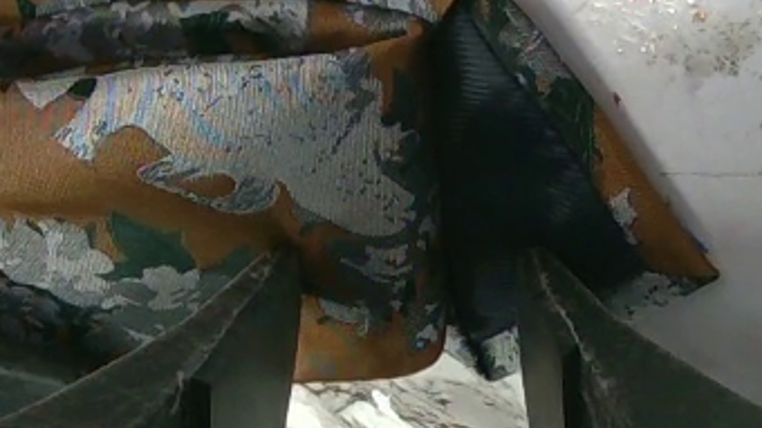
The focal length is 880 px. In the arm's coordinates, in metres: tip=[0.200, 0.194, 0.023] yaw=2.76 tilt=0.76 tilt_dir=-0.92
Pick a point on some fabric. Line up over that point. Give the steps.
Fabric: pixel (68, 133)
Going straight down, the gripper lands at: (416, 267)
Error right in the picture ≈ -0.035 m
Error up in the picture ≈ 0.029 m
Picture right, in the arm's axes = (cos(yaw), sin(yaw)) = (cos(2.76), sin(2.76)) = (-0.928, 0.372)
Picture up, in the arm's axes = (-sin(yaw), cos(yaw)) = (-0.372, -0.928)
Move = error right × picture right + error up × picture up = -0.035 × (-0.928, 0.372) + 0.029 × (-0.372, -0.928) = (0.022, -0.040) m
Goal = tip + move = (0.200, 0.194) + (0.022, -0.040) = (0.222, 0.154) m
Distance to move = √(0.022² + (-0.040)²) = 0.046 m
Already lined up (within 0.02 m)? 0.046 ≥ 0.02, so no
